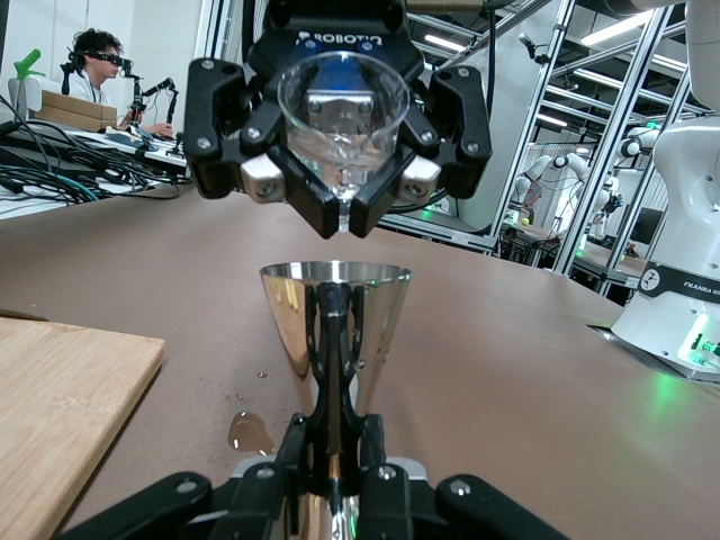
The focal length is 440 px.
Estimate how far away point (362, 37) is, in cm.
23.3
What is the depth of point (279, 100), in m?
0.192
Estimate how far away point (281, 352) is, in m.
0.406
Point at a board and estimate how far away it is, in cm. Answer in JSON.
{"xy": [56, 416], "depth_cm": 22.9}
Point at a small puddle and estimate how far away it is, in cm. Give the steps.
Pixel: (251, 431)
Opposite edges: (228, 429), (269, 435)
Apparent size = sqrt((269 - 228)^2 + (435 - 429)^2) = 41 px
Actual size ≈ 2.7 cm
Distance = focal length * actual size / apparent size = 440 * 2.7 / 41 = 29.0 cm
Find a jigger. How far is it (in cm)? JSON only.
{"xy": [334, 321], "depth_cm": 11.5}
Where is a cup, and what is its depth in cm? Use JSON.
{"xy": [340, 119], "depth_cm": 20.3}
